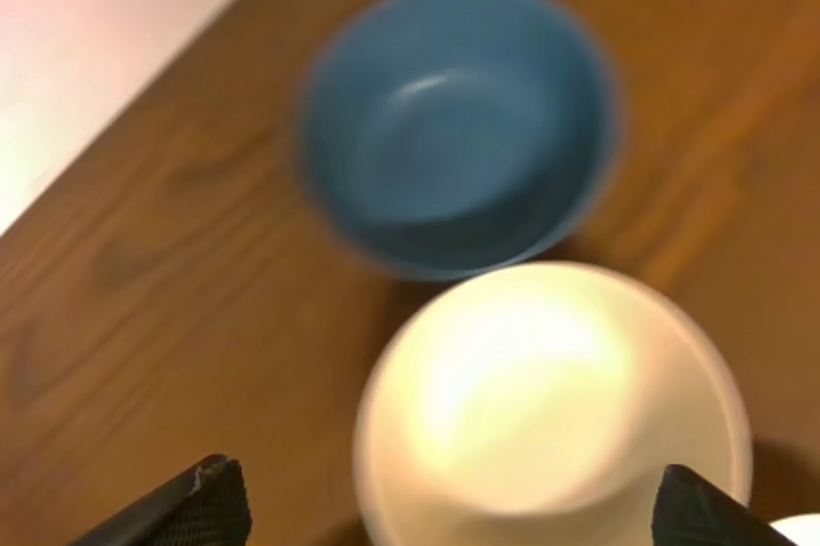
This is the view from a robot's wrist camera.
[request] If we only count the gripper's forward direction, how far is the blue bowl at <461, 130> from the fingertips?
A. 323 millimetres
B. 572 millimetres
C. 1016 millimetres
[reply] A.
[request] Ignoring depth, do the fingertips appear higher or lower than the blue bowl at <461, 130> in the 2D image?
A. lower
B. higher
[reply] A.
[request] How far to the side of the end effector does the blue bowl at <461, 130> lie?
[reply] 10 millimetres to the right
